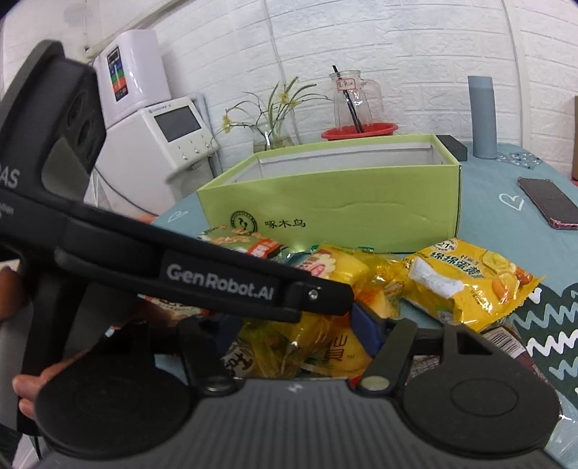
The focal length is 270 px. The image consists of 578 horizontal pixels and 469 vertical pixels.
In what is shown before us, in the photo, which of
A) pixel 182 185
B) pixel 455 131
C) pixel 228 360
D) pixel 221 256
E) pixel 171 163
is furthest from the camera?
pixel 182 185

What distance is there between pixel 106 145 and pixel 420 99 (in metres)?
1.00

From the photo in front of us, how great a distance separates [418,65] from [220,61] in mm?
594

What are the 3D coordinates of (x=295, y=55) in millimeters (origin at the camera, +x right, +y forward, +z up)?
(-8, 630, 520)

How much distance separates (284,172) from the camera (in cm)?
42.5

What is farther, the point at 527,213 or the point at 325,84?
the point at 325,84

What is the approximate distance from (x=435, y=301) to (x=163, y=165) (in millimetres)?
756

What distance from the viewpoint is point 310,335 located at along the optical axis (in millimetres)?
137

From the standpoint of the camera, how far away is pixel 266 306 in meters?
0.08

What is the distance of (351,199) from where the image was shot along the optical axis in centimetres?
24.7

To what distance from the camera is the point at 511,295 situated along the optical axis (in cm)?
13.0

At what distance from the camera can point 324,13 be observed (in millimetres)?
534

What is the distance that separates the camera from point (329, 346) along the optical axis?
0.14 meters

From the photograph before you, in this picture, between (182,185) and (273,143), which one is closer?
(273,143)

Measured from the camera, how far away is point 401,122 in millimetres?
642

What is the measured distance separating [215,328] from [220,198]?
22.2 cm

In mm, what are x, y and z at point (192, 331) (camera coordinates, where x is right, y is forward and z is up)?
(-35, 80, -30)
